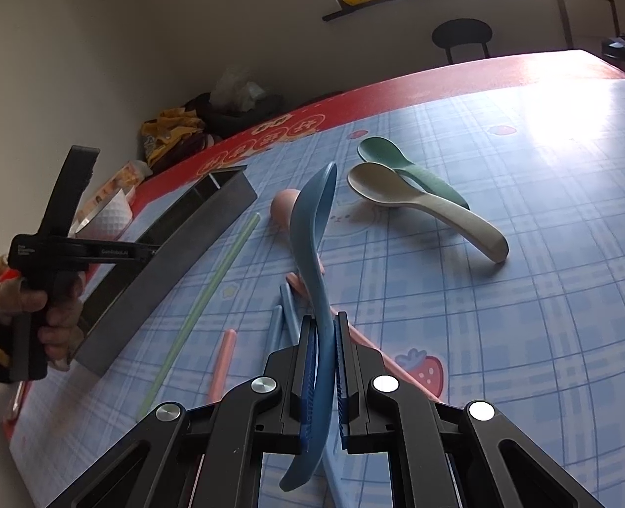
What depth does the camera see the surface at [148, 86] at?
Options: 554 mm | 1070 mm | 287 mm

1070 mm

What is the depth value of the surface at [350, 69]?
Options: 254 mm | 532 mm | 1114 mm

1114 mm

Camera distance of the surface at [320, 26]?
Options: 467 mm | 1006 mm | 685 mm

1006 mm

What's the distance between the surface at [186, 8] and the surface at [199, 345]?
Options: 1533 mm | 2933 mm

1533 mm

Using depth, how far is the surface at [148, 86] from the surface at [350, 69]?
Options: 522 mm | 895 mm

895 mm

From this vantage point, how far off is the surface at [162, 309]?
Options: 1258 mm | 270 mm | 125 mm | 583 mm

270 mm

